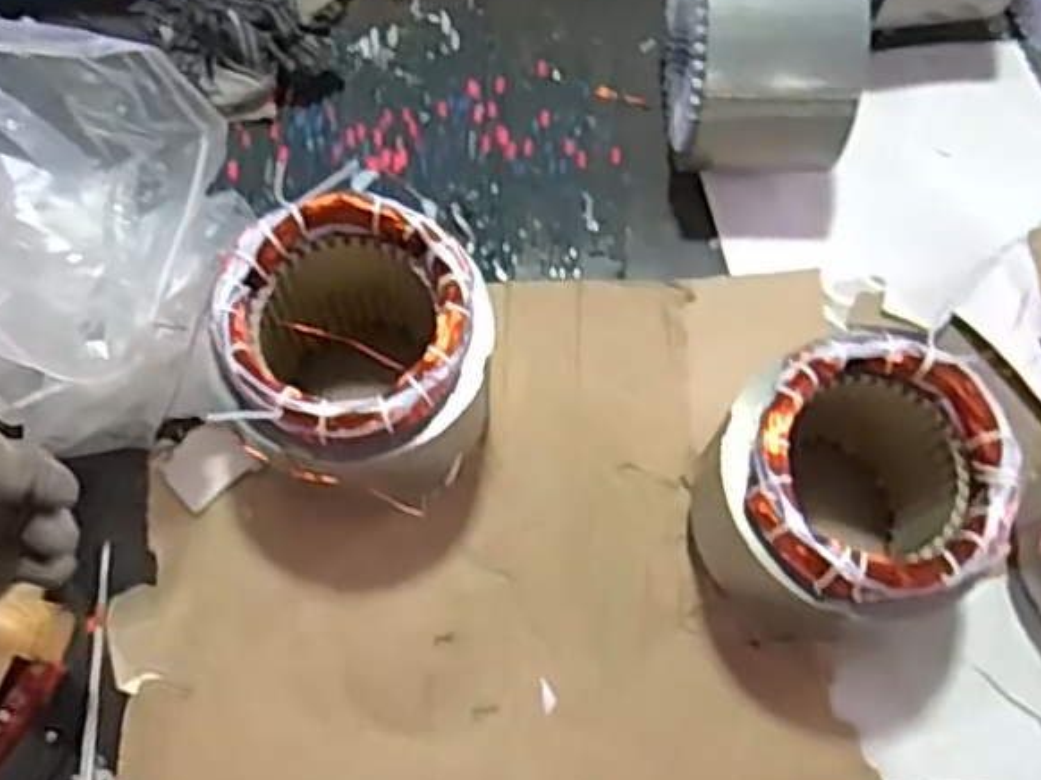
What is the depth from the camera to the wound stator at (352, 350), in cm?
64.3
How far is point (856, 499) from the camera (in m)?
0.555
